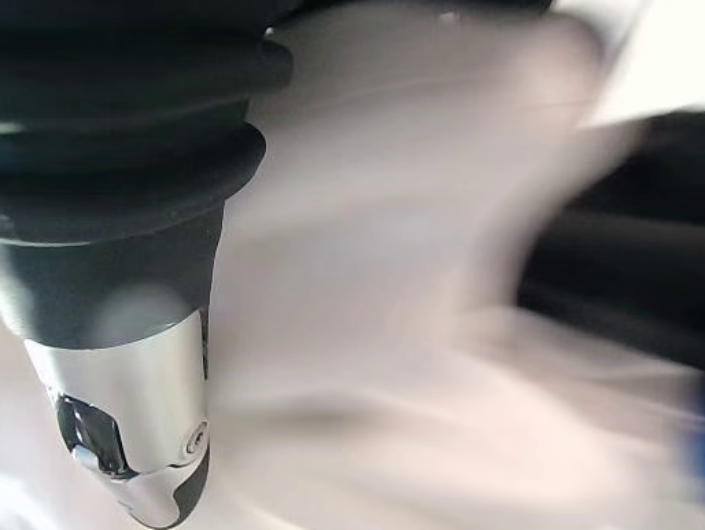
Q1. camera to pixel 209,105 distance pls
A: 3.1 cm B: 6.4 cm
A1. B: 6.4 cm

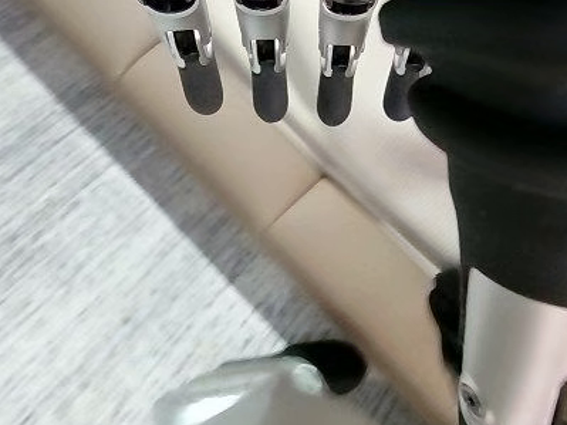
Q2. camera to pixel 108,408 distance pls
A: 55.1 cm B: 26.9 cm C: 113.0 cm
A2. A: 55.1 cm

